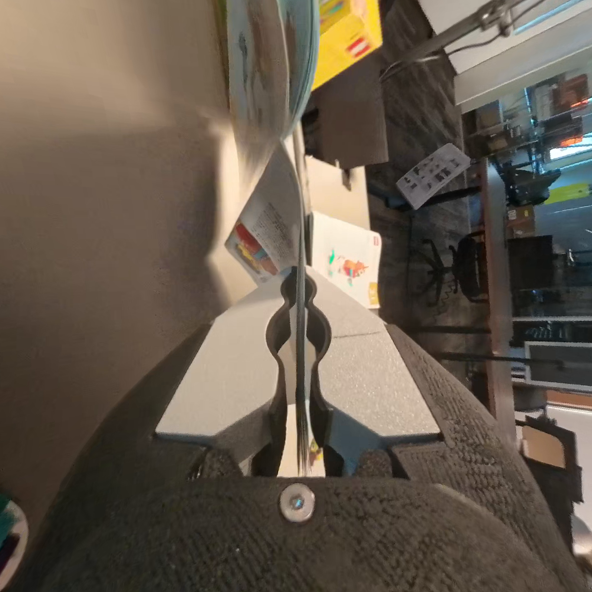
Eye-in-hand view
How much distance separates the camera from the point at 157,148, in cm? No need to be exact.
24
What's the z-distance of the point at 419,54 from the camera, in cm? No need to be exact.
52
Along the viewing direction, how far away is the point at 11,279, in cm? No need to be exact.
17
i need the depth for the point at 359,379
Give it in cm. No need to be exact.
8
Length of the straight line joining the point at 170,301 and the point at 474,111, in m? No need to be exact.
6.30
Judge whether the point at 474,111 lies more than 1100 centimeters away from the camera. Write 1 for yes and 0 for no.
0
